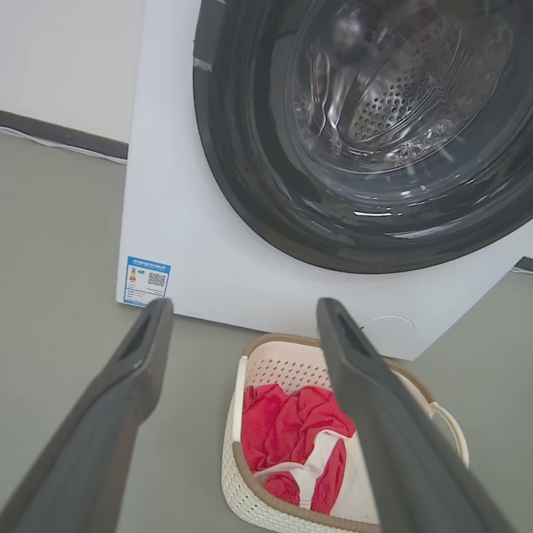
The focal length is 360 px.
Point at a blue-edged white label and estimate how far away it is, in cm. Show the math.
Position in the image: (148, 275)
Endpoints: (126, 279), (166, 286)
Apparent span = sqrt((166 - 126)^2 + (286 - 279)^2) = 41 px
Actual span: about 6.5 cm
Depth = focal length * actual span / apparent span = 360 * 6.5 / 41 = 57.1 cm
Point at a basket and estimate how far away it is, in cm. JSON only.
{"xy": [283, 360], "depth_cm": 52.6}
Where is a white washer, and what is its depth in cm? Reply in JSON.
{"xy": [276, 232], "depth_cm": 48.4}
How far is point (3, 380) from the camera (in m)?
0.50
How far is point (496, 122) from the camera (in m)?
0.43
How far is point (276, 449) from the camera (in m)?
0.47
